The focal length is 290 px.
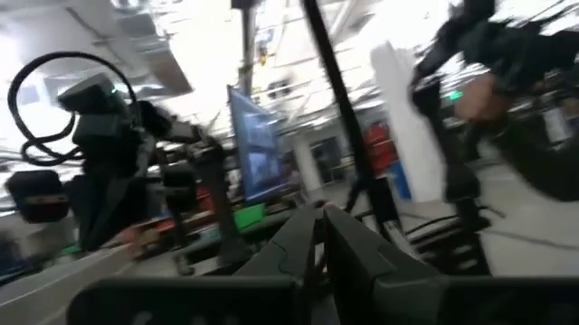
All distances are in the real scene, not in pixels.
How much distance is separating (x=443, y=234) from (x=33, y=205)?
2.686ft

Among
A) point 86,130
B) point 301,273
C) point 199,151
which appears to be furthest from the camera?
point 199,151

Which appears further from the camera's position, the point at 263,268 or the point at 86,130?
the point at 86,130

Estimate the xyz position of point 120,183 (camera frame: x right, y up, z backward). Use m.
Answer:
(-0.187, -0.021, -0.318)

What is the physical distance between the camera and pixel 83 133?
30.8cm

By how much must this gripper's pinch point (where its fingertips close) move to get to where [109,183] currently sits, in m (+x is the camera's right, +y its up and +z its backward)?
(-0.209, -0.001, -0.207)

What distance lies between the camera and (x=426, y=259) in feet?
2.378

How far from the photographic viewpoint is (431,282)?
0.126ft

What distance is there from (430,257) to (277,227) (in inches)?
21.17

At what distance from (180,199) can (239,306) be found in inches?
13.43

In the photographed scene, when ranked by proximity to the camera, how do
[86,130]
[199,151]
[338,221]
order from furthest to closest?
1. [199,151]
2. [86,130]
3. [338,221]

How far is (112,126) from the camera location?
31.7 cm

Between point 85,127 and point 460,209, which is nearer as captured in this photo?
point 85,127

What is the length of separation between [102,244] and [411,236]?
2.471ft

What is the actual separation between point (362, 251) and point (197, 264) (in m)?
1.177

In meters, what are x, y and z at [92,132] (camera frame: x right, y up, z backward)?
(-0.212, 0.035, -0.309)

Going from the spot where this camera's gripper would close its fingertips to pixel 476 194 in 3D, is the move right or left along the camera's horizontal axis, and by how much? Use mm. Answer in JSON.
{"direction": "right", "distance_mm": 480}

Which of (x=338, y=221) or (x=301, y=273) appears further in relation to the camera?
(x=338, y=221)

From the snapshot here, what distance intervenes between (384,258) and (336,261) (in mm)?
21

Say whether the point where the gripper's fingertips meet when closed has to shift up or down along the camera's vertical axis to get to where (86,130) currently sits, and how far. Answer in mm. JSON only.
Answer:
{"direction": "up", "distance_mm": 56}

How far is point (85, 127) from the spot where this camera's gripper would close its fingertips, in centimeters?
31.6

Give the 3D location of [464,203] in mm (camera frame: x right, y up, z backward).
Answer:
(456, -102, -769)

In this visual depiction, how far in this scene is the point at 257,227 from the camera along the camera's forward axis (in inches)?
42.69

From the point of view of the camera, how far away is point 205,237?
3.797 feet

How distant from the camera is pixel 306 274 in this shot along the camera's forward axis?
0.190ft

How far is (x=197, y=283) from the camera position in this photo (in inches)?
1.35

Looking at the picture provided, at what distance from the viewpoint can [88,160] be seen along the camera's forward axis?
12.64 inches
